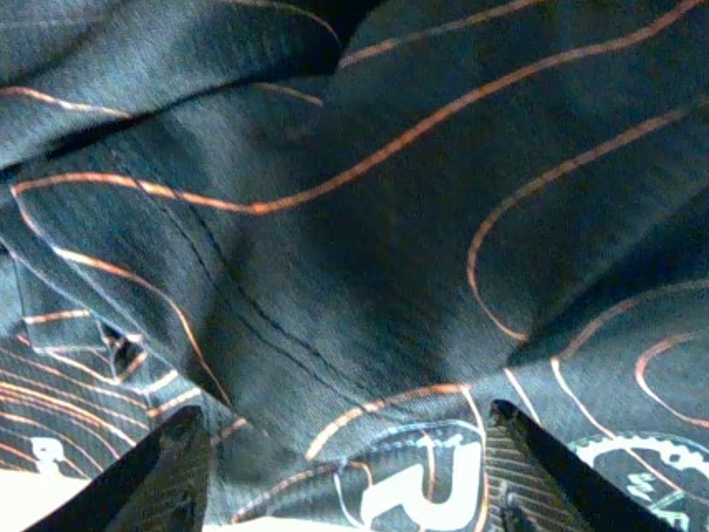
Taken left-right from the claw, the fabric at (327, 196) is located 0.1 inches to the left.
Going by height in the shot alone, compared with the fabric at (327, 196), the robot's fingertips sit lower.
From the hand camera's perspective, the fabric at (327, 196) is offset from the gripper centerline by 1.6 inches up.
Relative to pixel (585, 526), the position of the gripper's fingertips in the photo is higher.
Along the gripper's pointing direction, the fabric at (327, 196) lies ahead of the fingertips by 0.8 inches.
